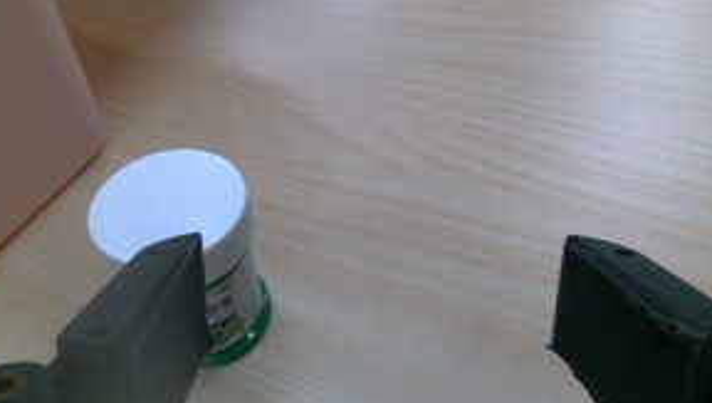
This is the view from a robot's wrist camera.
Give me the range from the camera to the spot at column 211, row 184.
5.5 inches

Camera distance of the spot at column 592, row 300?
3.4 inches

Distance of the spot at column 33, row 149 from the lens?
7.5 inches

